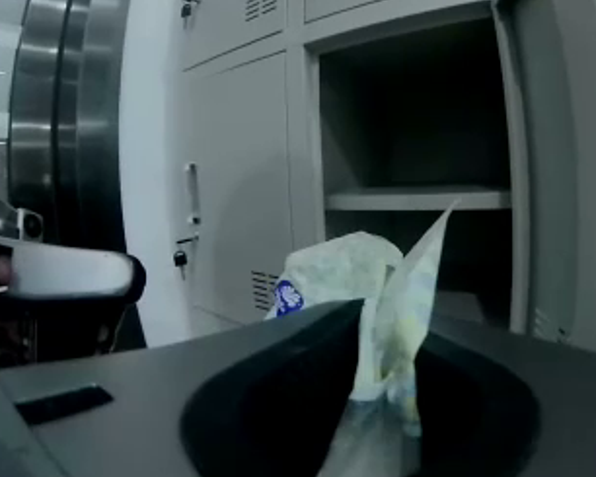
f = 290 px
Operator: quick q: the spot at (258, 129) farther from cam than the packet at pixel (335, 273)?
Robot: Yes.
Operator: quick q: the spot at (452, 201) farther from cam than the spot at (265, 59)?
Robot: No.
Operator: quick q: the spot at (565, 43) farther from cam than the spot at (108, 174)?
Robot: No.
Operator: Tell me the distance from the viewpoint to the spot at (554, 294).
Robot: 200 mm.
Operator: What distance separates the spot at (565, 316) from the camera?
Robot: 181 mm.
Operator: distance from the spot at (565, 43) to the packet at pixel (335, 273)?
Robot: 211 mm.
